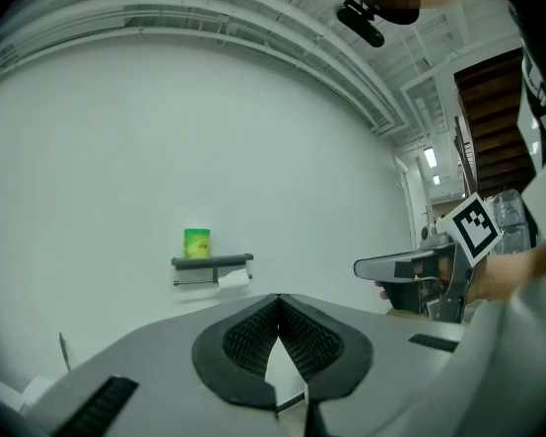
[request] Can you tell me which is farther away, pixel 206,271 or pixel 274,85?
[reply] Pixel 274,85.
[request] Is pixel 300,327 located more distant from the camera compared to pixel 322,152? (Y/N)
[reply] N.
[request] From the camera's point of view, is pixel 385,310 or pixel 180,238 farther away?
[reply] Pixel 385,310.
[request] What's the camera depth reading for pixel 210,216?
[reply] About 0.607 metres.
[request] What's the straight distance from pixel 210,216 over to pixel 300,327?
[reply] About 0.606 metres.
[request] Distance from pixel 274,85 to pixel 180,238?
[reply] About 1.270 metres.
